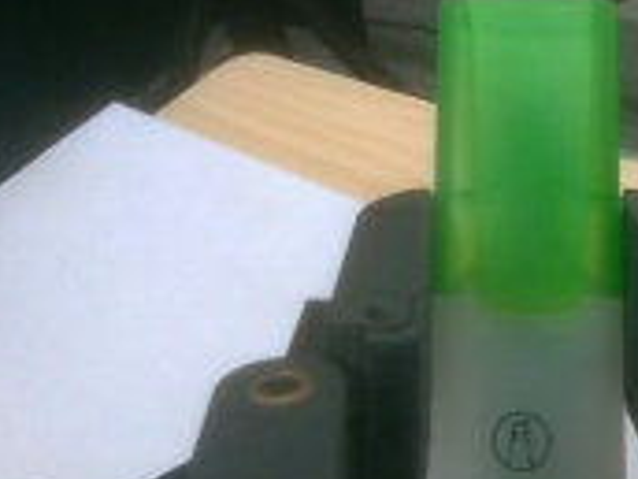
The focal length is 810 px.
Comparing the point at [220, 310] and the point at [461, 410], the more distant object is the point at [220, 310].
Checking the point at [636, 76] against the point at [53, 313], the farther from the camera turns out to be the point at [636, 76].
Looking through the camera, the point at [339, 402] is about 64 mm away.
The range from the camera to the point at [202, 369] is 338 mm.
